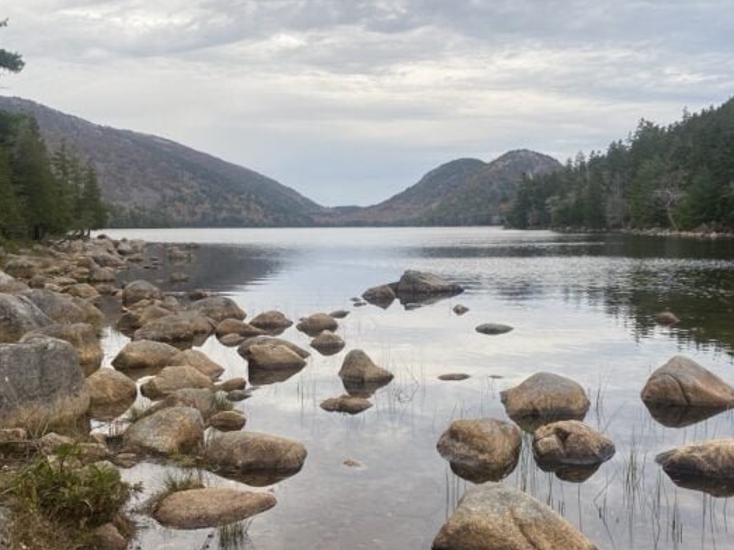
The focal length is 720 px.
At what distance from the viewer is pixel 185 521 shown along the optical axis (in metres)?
9.77

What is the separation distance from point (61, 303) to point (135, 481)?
1729 cm

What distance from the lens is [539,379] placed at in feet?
53.4

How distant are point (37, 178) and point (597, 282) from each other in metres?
49.0

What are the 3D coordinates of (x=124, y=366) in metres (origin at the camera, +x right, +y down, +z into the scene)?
(-6.77, 2.59, 20.34)

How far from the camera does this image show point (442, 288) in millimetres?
43737

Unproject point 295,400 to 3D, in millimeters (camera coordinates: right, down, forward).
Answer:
(-1709, 3027, 17311)

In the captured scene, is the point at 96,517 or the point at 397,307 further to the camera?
the point at 397,307

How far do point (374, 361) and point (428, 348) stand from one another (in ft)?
10.8

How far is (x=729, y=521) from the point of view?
992 centimetres

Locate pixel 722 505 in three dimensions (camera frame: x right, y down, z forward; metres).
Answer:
(5.26, 3.42, 10.44)

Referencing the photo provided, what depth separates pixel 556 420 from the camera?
49.9 feet

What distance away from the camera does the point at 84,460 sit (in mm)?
10767

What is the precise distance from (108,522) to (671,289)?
127 feet

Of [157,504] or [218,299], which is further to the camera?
[218,299]

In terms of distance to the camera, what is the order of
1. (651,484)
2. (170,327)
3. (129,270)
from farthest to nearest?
(129,270) > (170,327) > (651,484)

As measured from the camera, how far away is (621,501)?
10703 mm

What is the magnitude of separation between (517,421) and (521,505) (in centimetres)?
641

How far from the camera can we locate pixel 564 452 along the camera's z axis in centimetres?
1263

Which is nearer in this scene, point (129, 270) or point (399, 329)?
point (399, 329)

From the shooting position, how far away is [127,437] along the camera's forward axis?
42.4ft

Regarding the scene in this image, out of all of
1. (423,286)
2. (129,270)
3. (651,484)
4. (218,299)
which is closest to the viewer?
(651,484)

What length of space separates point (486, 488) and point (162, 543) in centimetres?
425
